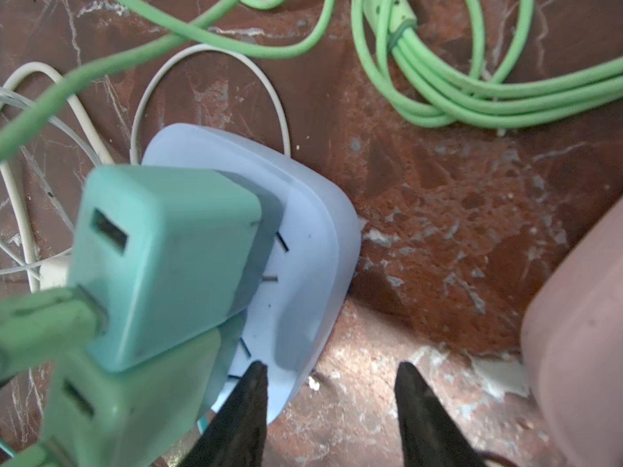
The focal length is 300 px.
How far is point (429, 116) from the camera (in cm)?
10.3
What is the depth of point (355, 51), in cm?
12.1
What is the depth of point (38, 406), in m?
0.252
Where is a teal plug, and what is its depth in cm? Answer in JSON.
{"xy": [176, 230], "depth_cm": 6.2}
